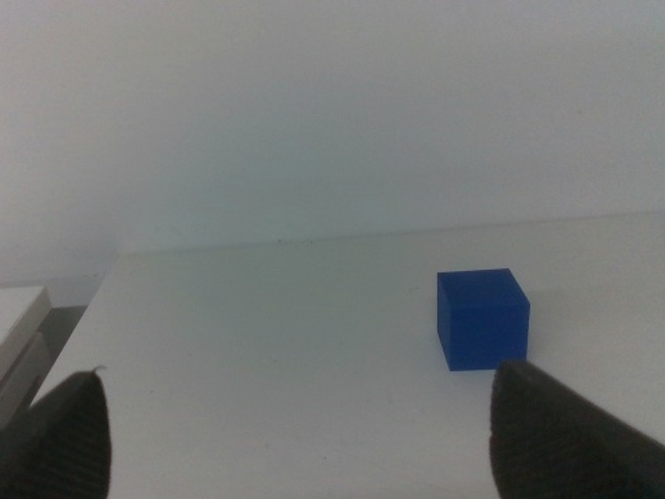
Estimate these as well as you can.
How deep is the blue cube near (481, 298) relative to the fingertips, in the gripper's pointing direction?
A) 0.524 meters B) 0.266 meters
B
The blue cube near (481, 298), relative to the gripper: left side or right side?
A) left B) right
B
